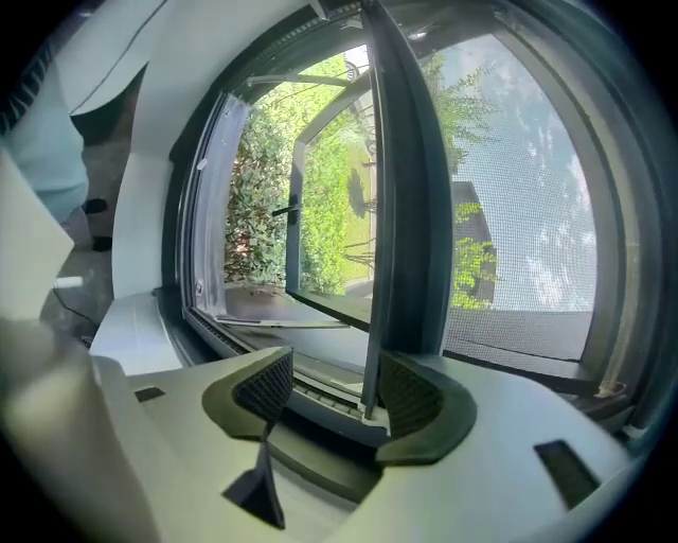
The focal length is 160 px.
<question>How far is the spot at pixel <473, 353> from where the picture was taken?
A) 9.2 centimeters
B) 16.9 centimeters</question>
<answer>B</answer>
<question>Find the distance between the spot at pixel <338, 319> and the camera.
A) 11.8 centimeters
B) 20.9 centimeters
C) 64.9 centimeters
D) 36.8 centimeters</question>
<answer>D</answer>
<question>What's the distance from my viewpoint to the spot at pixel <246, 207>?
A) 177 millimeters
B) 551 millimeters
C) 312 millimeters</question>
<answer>B</answer>
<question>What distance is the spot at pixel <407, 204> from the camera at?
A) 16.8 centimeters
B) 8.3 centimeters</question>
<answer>B</answer>
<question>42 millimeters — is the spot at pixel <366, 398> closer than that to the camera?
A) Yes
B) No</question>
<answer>B</answer>
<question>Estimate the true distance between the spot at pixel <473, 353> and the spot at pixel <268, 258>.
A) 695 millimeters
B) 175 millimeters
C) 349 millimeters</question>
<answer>A</answer>
